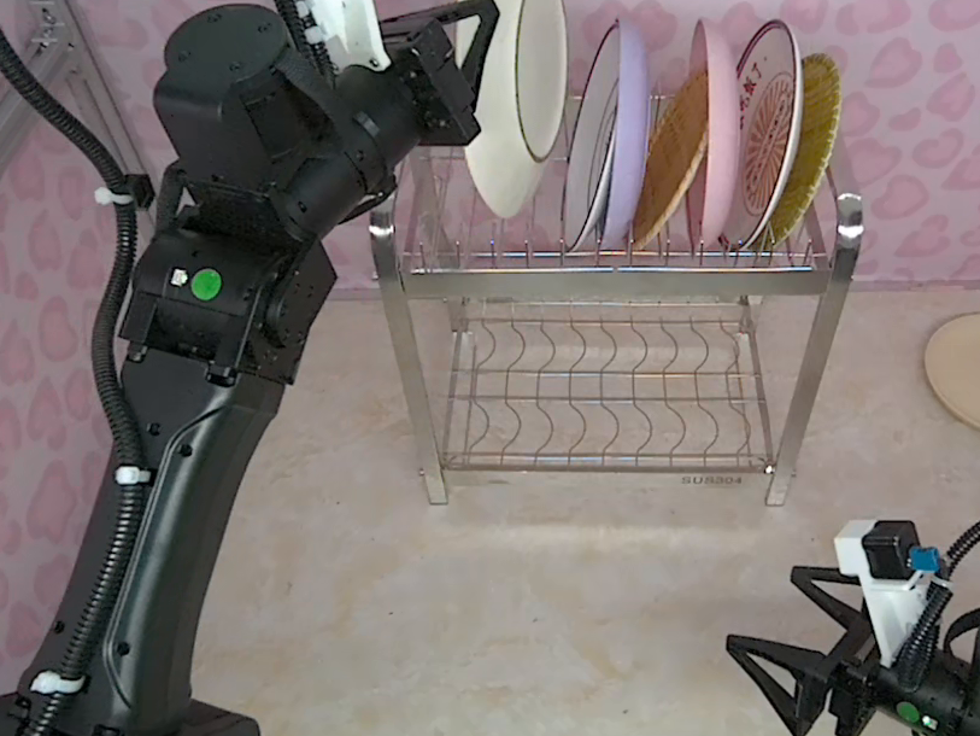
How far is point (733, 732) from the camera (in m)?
0.86
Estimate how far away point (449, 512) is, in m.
1.01
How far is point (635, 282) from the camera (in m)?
0.76
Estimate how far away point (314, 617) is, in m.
0.94
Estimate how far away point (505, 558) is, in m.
0.98
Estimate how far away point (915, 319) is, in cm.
119.8
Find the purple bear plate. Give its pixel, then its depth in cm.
(633, 100), 69.8 cm
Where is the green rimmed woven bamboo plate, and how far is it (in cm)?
(822, 144), 72.4 cm
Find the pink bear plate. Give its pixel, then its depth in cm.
(706, 223), 74.4 cm
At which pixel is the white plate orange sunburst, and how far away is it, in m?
(767, 83), 0.823 m
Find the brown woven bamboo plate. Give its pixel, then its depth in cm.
(670, 149), 86.3 cm
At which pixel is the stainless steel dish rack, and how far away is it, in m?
(518, 358), 1.103 m
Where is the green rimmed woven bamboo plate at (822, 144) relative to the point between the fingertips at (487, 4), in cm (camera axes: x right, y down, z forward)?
25.3, 4.8, 15.8
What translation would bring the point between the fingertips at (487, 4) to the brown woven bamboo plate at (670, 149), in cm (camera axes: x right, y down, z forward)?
14.6, 1.9, 29.6
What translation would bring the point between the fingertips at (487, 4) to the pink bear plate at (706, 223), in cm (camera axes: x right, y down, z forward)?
16.3, 10.9, 17.7
